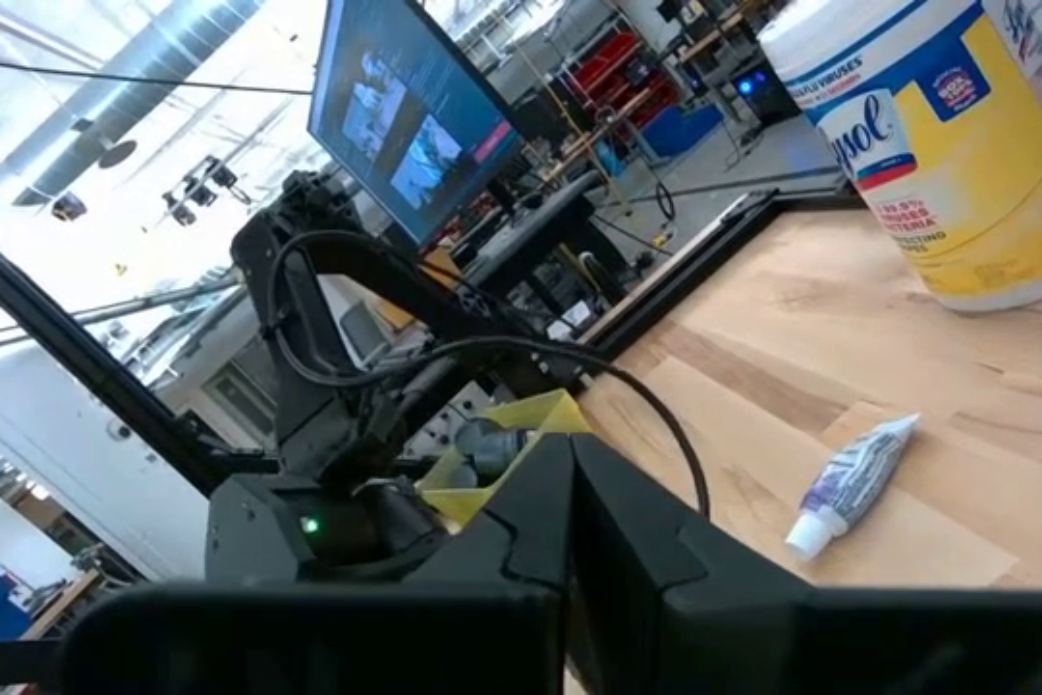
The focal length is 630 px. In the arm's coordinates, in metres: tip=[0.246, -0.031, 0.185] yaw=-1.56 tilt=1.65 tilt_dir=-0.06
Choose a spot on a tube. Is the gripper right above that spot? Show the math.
Tube: at (842, 495)
Spot straight below the gripper: below the image
Gap right in the image ~ 0.052 m
Gap up in the image ~ 0.190 m
Image right, in the arm's axes = (cos(yaw), sin(yaw)) = (cos(-1.56), sin(-1.56)) = (0.011, -1.000)
Image up, in the arm's axes = (-sin(yaw), cos(yaw)) = (1.000, 0.011)
Move = gap right * image right + gap up * image up = 0.052 * (0.011, -1.000) + 0.190 * (1.000, 0.011) = (0.191, -0.050) m
Target = tip + move = (0.246, -0.031) + (0.191, -0.050) = (0.437, -0.081) m
Distance to move = sqrt(0.191**2 + (-0.050)**2) = 0.197 m
Lined up (within 0.02 m)? 0.197 >= 0.02, so no
